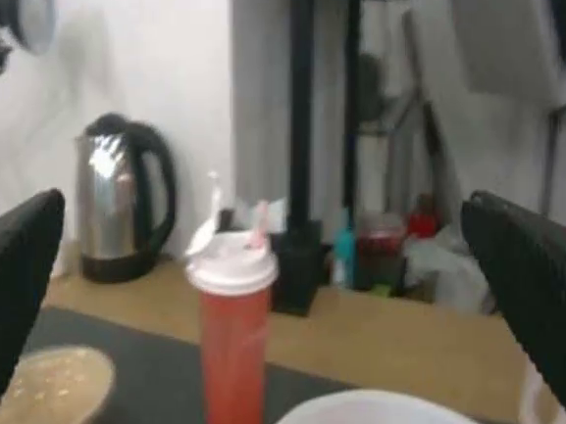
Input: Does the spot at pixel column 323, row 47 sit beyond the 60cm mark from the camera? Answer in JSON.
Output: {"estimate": true}
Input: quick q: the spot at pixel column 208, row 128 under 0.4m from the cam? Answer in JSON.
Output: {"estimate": false}
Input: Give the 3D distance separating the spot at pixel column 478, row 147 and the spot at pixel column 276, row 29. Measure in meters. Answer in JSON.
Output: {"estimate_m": 2.195}
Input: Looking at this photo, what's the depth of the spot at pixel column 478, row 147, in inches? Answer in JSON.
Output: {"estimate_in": 113.5}
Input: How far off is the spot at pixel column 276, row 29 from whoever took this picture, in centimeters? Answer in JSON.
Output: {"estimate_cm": 99.6}
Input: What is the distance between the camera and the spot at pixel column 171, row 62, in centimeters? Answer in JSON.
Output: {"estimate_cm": 90.7}
